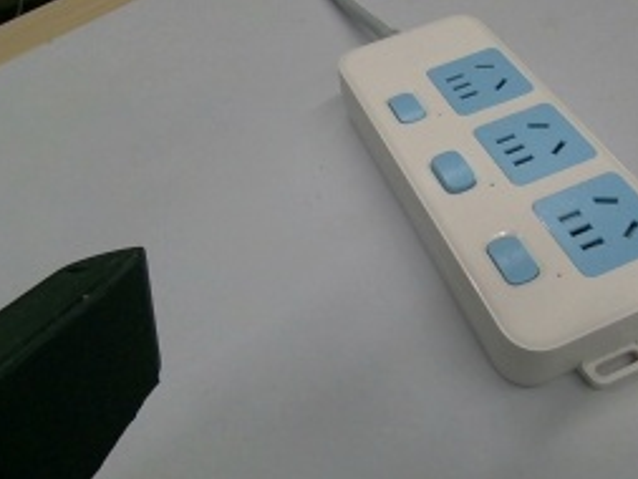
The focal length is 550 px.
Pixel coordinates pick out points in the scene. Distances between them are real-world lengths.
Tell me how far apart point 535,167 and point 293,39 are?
177mm

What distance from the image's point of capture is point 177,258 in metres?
0.23

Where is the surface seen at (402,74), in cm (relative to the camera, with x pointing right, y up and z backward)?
(3.6, 7.0, -23.3)

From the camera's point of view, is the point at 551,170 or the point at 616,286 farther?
the point at 551,170

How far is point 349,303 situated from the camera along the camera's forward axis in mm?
204

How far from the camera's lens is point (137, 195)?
262 millimetres

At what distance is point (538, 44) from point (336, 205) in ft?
0.46

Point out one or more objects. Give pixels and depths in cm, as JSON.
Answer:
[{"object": "power strip", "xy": [518, 195], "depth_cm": 18.2}]

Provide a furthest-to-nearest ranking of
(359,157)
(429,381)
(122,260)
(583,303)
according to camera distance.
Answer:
(359,157) → (429,381) → (583,303) → (122,260)

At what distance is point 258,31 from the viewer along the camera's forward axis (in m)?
0.32

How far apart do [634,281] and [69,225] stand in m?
0.23

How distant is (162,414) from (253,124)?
145 mm

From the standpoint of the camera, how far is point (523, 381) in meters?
0.17

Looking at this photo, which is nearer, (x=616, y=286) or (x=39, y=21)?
(x=616, y=286)

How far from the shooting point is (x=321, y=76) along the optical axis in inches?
11.36

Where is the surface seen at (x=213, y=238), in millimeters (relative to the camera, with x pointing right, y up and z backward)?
(-43, 0, -237)

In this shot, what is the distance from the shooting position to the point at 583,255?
163 mm

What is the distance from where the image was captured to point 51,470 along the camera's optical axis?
70 mm
